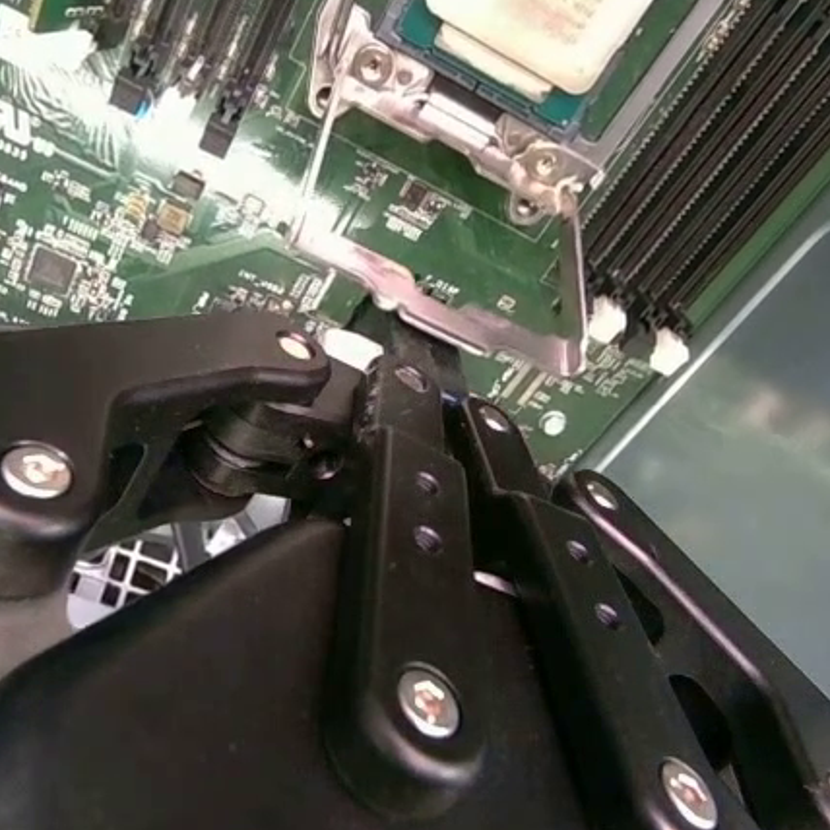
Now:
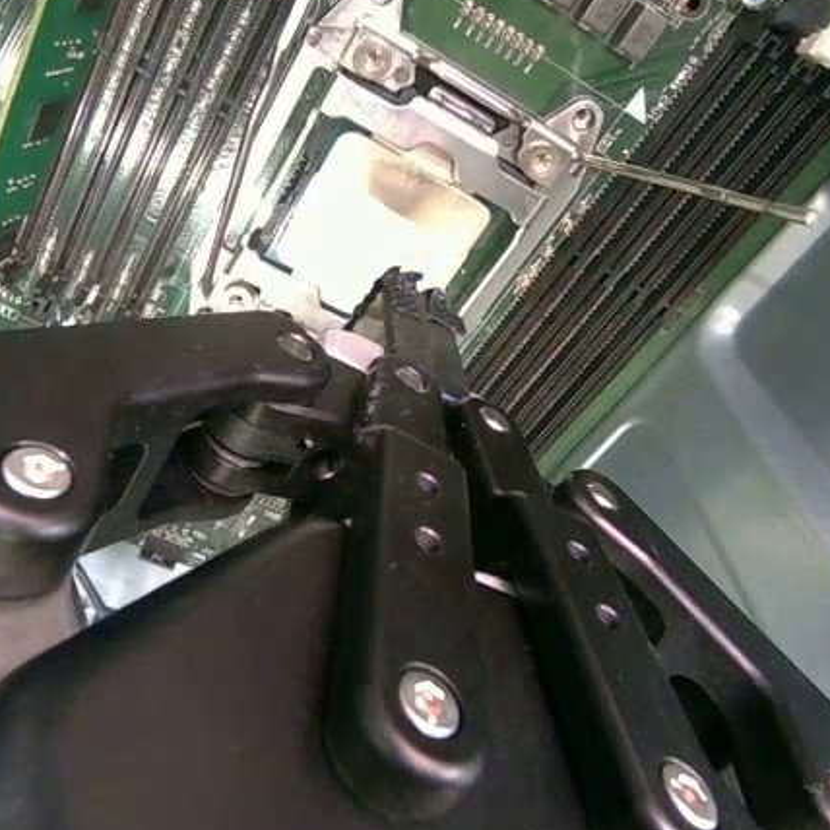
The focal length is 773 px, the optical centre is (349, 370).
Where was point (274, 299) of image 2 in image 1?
[416, 65]
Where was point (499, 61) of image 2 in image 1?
out of view
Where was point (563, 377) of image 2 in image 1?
[747, 173]
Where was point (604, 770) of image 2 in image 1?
on the gripper
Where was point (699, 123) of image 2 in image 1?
out of view
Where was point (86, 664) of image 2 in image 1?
on the gripper
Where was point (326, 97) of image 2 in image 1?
out of view
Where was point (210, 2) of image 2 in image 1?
out of view
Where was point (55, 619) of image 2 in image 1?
on the gripper
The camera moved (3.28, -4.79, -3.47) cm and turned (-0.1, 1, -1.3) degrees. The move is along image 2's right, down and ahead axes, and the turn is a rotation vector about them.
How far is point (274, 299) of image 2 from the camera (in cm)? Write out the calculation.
Match in image 1: (416, 65)
Lens distortion: small
With the camera's turn undone = (416, 65) rotated by (0.1, -1, 1.3) degrees = (409, 65)
Disparity in y = 65 − 299 = -234 px
Pixels from centre = 65 − 370 = -305 px
Depth = (focal length × move down − pixels from centre × move ahead) ÷ disparity = (773 × (-4.79) − (-305) × (-3.47)) ÷ (-234) = (-3702.67 − 1058.35) ÷ (-234) = -4761.02 ÷ (-234) = 20.3 cm
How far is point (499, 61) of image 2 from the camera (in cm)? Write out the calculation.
Match in image 1: out of view, so can't triangulate
Depth ≈ 17.5 cm
